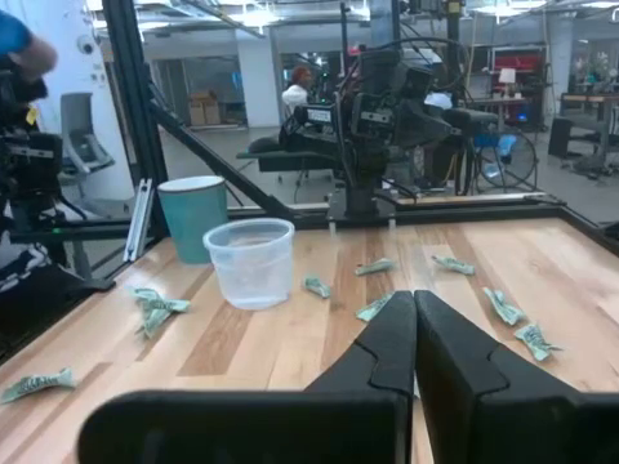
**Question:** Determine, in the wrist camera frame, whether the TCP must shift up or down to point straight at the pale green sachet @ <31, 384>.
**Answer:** down

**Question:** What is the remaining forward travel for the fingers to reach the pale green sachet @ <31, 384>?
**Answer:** 199 mm

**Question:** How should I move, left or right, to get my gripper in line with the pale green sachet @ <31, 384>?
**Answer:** left

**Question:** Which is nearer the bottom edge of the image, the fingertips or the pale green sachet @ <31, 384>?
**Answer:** the pale green sachet @ <31, 384>

